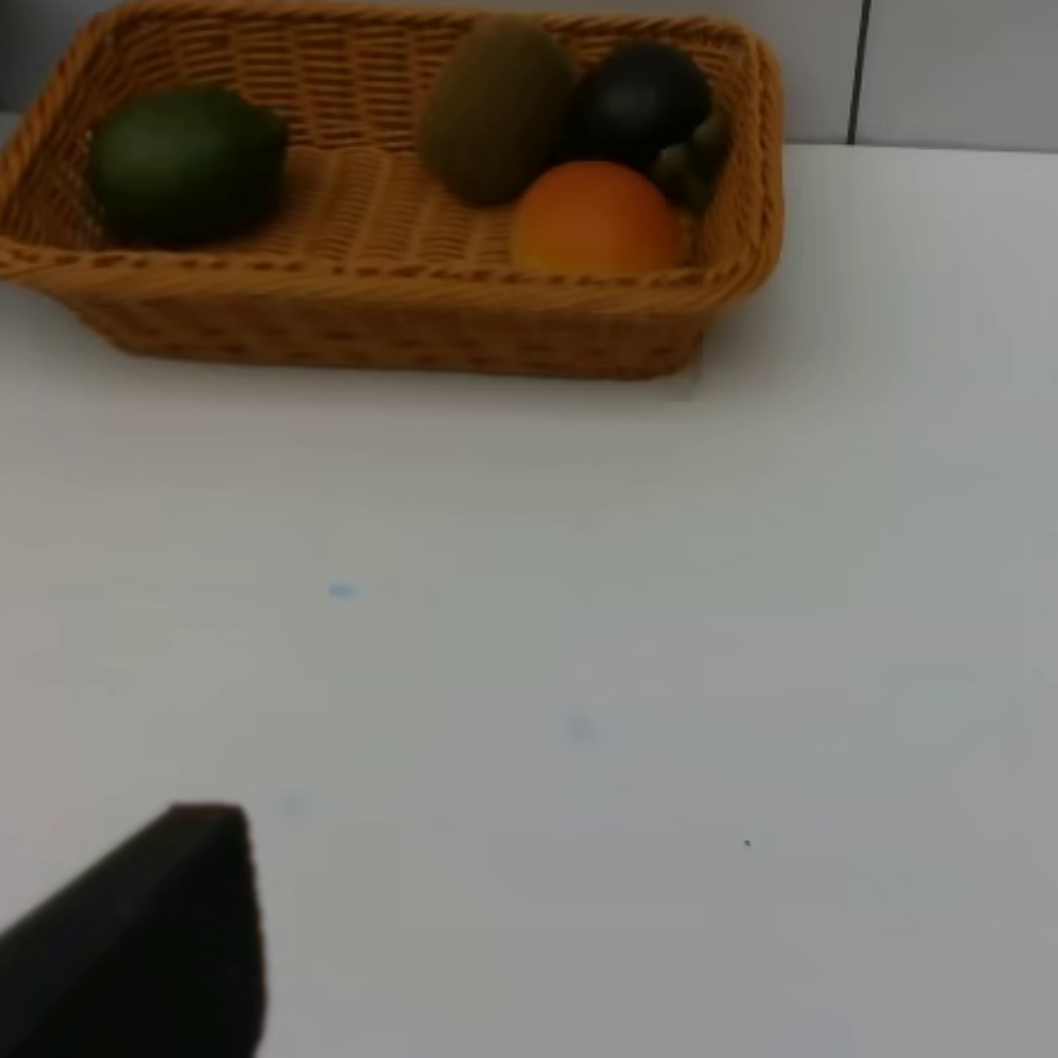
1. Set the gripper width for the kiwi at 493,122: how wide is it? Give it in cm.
Looks like 6.2 centimetres.
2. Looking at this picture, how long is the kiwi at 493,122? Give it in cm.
Roughly 8.9 centimetres.
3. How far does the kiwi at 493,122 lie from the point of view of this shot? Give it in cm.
I'd say 65.5 centimetres.
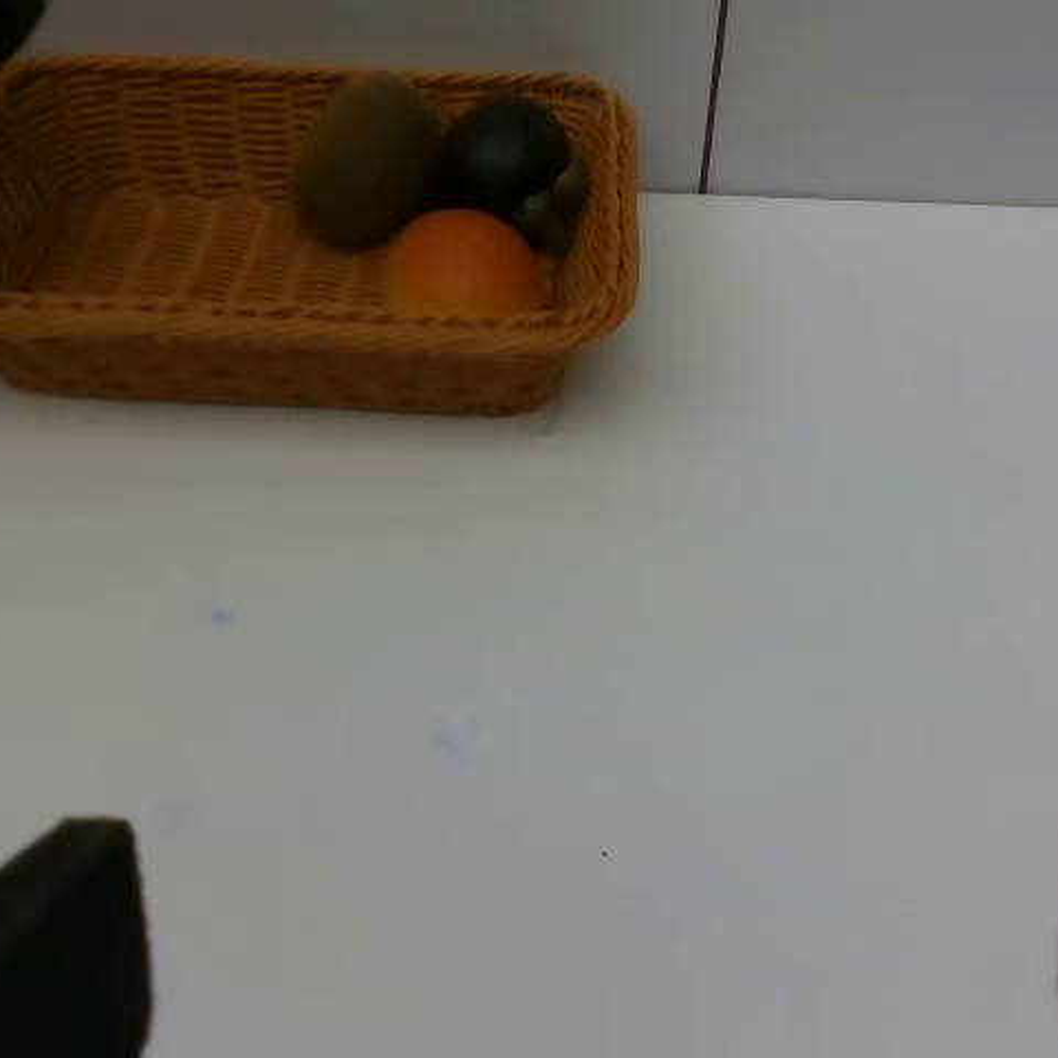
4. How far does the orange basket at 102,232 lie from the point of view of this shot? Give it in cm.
I'd say 70.0 centimetres.
